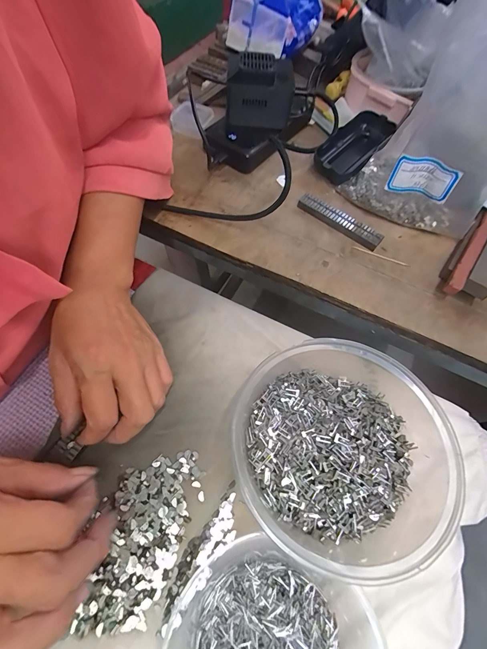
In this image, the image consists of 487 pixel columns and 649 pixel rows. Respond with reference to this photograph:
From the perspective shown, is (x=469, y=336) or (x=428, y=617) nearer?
(x=428, y=617)

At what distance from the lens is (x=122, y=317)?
0.773ft

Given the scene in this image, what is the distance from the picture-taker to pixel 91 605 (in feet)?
0.639

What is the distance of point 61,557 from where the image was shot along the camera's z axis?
0.162m

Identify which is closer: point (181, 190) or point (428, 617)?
point (428, 617)

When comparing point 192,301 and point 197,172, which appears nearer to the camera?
point 192,301

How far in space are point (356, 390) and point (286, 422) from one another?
6.7cm

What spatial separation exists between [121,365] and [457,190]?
0.398m

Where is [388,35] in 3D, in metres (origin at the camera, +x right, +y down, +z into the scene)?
(0.162, -0.323, 0.345)

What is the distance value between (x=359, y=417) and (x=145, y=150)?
0.280 metres

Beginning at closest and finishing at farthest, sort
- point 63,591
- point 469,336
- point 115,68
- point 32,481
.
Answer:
point 63,591
point 32,481
point 115,68
point 469,336

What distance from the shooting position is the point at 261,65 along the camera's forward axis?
0.330m

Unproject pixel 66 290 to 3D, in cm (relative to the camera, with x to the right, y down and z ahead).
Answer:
(-11.0, -2.1, 19.2)

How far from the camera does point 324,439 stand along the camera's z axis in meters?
0.209

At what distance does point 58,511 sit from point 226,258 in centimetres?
24.5

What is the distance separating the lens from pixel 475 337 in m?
0.282

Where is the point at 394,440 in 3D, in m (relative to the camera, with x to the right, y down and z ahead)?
(0.110, 0.084, 0.224)

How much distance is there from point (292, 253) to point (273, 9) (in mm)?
343

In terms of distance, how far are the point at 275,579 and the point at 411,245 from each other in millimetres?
330

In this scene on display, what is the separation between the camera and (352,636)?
0.204 metres

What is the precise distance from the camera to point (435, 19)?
1.106 feet

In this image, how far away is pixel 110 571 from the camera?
202 mm

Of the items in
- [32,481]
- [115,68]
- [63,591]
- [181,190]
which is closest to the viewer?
[63,591]
